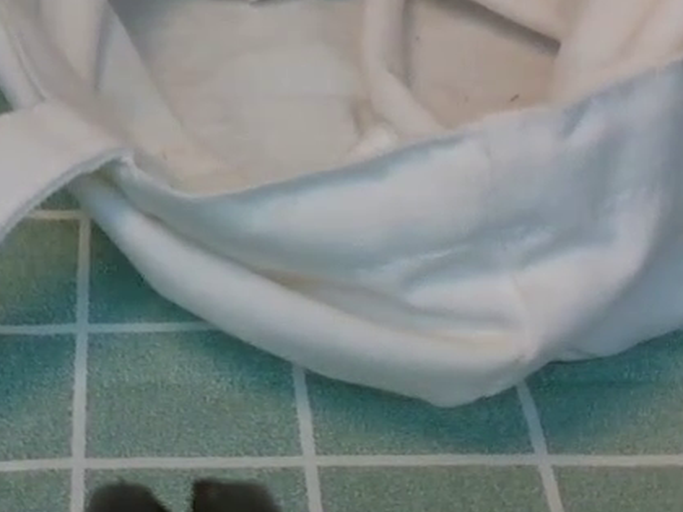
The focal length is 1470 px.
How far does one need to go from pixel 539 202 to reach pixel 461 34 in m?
0.15

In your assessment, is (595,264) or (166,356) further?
(166,356)

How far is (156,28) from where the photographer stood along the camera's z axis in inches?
16.10

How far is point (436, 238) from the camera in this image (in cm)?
27.7

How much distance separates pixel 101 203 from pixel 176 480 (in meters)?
0.06

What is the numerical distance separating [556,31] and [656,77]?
128mm

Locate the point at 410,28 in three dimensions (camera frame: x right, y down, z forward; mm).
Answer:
(19, -64, 416)

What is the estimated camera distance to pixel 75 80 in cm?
33.4

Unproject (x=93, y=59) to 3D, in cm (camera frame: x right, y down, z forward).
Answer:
(-6.0, -4.8, 35.2)

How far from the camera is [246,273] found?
29.2cm

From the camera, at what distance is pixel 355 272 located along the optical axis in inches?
11.09

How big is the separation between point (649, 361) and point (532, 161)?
8.4cm

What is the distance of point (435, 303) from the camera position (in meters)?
0.28

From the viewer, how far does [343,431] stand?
313 millimetres

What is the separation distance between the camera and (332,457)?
30.8 centimetres

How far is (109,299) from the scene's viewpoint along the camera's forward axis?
334mm

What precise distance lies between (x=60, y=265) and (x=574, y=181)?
12.7 centimetres

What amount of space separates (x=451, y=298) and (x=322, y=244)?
0.03m

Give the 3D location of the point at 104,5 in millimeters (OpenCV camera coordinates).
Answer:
(-59, -63, 366)
